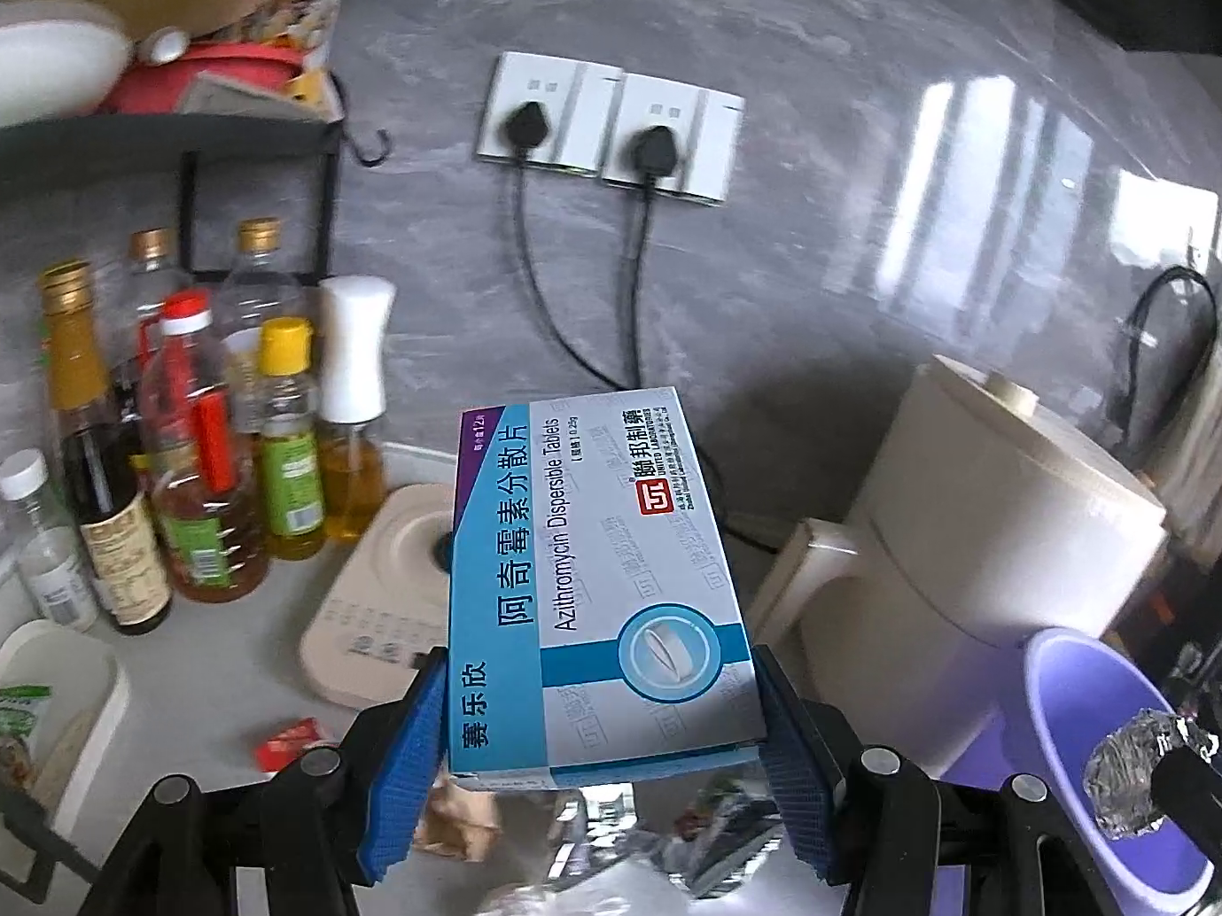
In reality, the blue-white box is 0.06 m wide.
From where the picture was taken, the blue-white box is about 0.11 m away.
